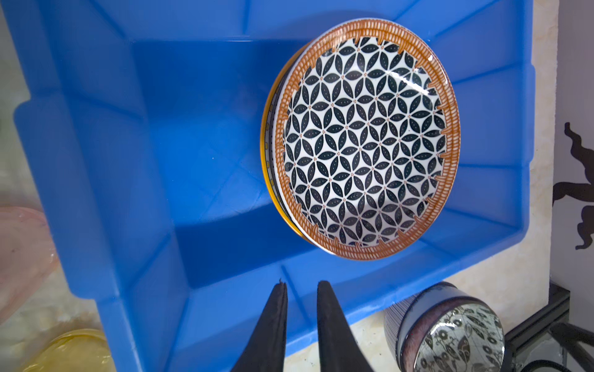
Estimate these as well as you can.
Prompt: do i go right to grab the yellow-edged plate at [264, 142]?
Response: No.

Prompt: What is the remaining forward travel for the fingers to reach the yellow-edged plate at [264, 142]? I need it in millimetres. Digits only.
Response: 109

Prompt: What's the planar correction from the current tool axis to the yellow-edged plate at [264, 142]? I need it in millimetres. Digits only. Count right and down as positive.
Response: -28, -35

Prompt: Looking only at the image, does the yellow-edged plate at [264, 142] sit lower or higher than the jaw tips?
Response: Higher.

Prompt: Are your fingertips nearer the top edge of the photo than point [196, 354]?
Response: Yes.

